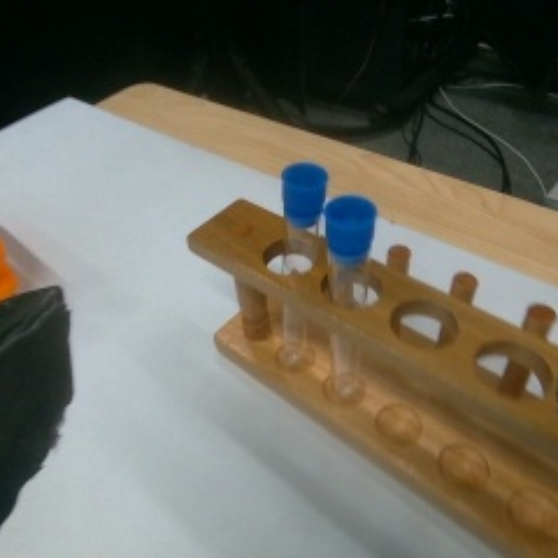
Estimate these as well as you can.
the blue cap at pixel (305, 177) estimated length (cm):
2
